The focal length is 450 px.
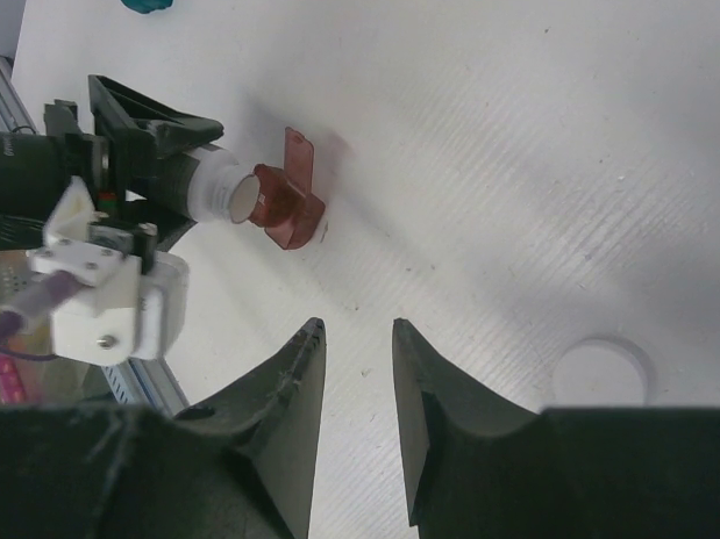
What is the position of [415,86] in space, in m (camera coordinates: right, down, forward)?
(0.033, -0.107, 0.264)

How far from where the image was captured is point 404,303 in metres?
0.28

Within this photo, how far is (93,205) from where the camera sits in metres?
0.20

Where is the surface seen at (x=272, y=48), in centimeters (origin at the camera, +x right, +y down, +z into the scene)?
(-6.4, -16.3, 33.3)

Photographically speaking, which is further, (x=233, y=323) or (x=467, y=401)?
(x=233, y=323)

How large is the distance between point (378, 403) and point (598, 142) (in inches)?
7.69

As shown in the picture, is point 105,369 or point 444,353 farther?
point 105,369

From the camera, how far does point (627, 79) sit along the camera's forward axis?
199 millimetres

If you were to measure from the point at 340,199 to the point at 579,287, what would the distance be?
0.517 ft

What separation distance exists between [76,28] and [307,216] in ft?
1.48

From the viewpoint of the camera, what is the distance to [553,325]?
0.734 ft

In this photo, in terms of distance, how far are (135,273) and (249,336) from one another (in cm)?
21.2

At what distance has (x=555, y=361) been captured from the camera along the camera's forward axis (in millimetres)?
224

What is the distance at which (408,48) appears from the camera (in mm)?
265

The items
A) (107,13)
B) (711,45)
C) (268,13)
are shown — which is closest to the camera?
(711,45)

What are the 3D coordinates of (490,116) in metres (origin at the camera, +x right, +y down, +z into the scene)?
(0.069, -0.081, 0.238)

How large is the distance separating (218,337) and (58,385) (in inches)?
17.25

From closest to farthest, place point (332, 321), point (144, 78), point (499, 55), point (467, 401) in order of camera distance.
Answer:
point (467, 401)
point (499, 55)
point (332, 321)
point (144, 78)

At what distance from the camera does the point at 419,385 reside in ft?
0.29

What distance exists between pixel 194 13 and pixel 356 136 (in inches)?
8.53

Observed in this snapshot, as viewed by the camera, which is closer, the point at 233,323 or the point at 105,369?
the point at 233,323

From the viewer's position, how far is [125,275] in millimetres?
156

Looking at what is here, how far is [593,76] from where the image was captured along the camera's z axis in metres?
0.21
